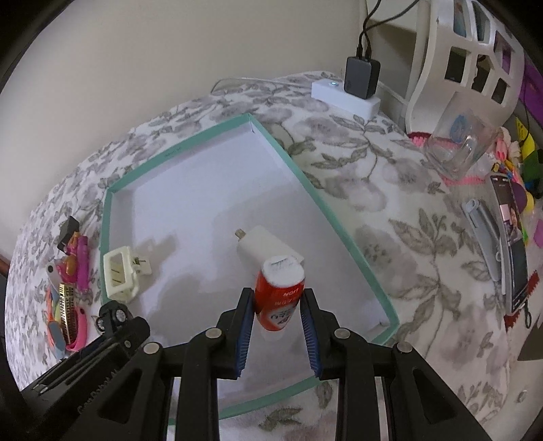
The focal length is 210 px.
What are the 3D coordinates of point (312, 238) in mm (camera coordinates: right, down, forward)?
(33, 0, 185)

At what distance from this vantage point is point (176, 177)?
24.4cm

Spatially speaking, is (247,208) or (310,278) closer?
(310,278)

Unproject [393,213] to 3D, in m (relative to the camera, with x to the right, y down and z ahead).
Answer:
(0.122, -0.026, 0.190)

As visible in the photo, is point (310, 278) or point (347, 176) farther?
point (347, 176)

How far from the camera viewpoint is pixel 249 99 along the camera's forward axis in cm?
32.0

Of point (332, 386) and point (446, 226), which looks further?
point (446, 226)

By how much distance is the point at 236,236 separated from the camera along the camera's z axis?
0.195m

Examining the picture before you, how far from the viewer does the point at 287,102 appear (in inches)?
11.86

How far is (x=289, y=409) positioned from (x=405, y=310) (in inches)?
5.03

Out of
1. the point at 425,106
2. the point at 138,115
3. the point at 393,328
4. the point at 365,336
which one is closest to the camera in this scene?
the point at 393,328

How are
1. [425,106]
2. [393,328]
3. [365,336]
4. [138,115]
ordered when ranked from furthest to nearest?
[138,115], [425,106], [365,336], [393,328]

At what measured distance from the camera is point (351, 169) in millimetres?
221

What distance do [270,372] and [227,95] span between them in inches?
17.82

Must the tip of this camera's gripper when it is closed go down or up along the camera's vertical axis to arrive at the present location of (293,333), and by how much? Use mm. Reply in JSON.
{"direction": "down", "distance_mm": 38}

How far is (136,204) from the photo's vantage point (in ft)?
0.770

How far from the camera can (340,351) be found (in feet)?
0.228

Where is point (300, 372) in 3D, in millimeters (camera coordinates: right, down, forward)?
(20, 103, 137)

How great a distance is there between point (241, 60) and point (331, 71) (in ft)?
0.736

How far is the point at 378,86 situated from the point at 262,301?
486mm

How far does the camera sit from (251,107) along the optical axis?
0.304 metres

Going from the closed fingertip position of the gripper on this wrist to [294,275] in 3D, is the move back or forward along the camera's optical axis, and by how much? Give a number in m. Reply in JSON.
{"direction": "back", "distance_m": 0.030}

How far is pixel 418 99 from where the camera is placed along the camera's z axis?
207 mm

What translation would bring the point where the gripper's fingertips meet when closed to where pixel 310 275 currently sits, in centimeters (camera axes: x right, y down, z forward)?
(2.8, -0.6, 4.1)

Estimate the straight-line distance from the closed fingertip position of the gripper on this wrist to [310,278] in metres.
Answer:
0.049

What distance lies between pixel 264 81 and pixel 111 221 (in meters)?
0.398

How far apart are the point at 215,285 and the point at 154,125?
1.254 ft
